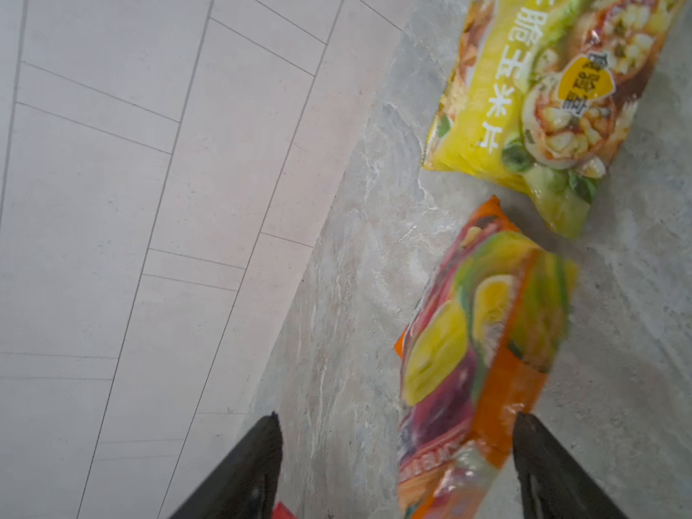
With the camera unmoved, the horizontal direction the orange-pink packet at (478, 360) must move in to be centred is left.
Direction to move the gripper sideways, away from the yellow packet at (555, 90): left.
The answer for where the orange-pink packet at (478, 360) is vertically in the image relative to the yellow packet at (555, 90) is down.
